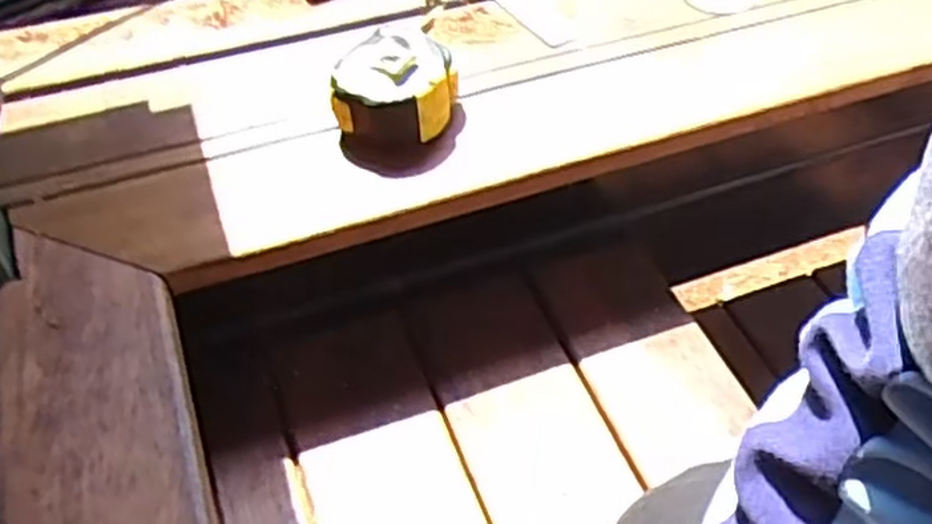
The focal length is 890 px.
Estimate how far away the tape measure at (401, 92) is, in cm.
55.2
